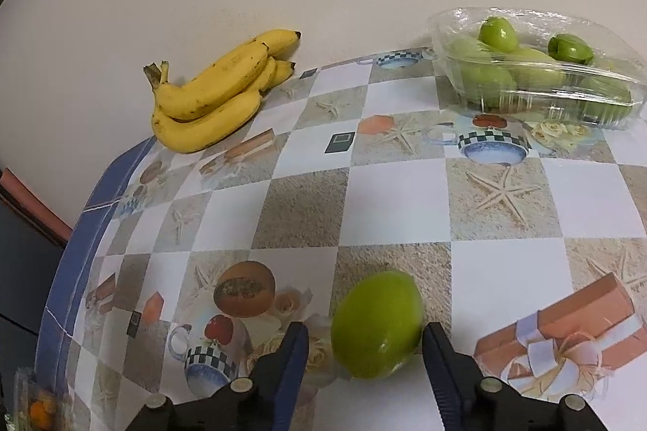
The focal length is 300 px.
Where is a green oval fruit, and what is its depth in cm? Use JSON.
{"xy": [375, 325], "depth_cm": 11.5}
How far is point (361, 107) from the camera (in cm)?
24.0
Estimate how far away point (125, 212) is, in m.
0.308
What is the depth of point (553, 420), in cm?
6.0
